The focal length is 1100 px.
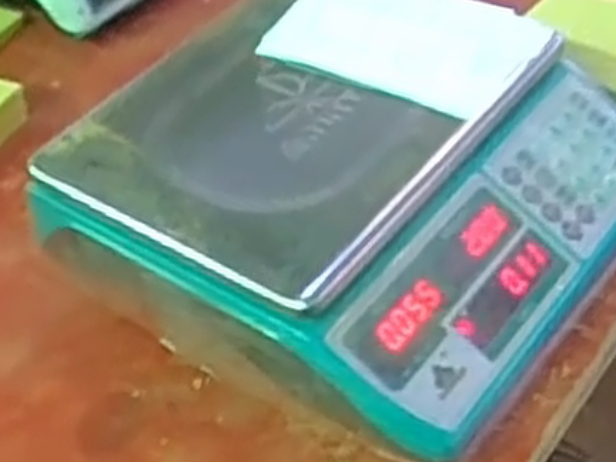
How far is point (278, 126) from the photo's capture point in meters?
0.700

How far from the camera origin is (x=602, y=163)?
28.76 inches

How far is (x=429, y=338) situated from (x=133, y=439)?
0.188 meters

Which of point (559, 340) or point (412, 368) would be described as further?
point (559, 340)

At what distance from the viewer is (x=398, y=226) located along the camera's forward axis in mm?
644

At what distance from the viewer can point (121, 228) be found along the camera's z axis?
0.658m

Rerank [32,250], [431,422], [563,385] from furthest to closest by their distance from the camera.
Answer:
[32,250] > [563,385] > [431,422]

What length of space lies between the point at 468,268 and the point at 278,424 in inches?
5.78

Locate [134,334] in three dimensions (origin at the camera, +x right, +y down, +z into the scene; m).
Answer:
(-0.111, 0.066, 0.709)

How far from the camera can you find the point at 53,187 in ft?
2.244

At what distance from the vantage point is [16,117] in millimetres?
876

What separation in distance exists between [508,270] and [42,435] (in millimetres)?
299

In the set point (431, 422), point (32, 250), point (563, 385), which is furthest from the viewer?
point (32, 250)

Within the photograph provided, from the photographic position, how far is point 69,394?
692mm

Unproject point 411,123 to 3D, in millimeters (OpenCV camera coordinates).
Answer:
(65, -68, 690)

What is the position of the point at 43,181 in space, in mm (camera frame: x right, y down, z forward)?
(-164, -31, 686)

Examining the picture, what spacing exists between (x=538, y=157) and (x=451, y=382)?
17.7cm

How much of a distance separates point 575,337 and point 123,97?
0.326 metres

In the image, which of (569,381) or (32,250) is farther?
(32,250)

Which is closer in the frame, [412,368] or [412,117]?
[412,368]

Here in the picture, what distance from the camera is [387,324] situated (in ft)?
2.032

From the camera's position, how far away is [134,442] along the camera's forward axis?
66.0 cm

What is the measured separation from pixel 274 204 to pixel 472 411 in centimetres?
16.8
